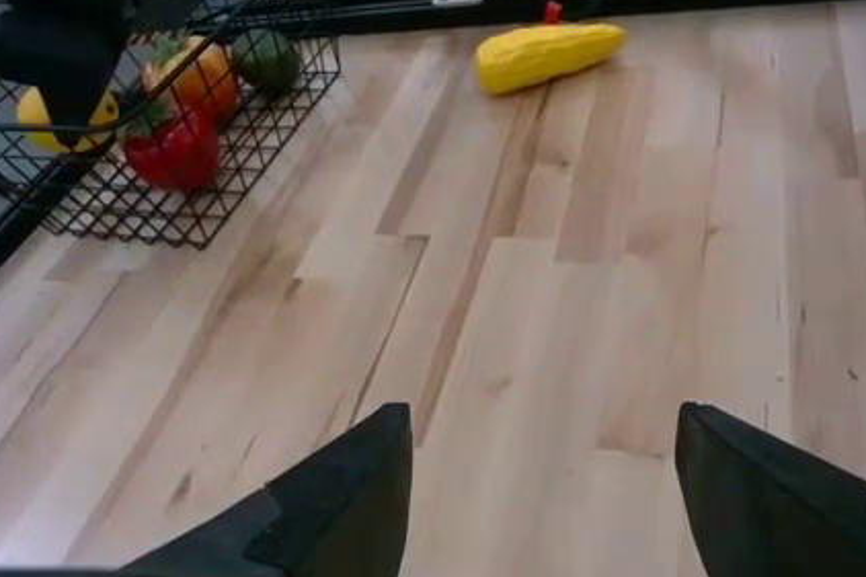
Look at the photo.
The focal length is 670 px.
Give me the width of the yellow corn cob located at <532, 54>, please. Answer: 0.039 metres
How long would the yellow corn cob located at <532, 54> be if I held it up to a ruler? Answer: 0.120 metres
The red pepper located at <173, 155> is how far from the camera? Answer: 0.503 metres
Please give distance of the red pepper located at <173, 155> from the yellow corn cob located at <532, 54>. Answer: 0.286 metres
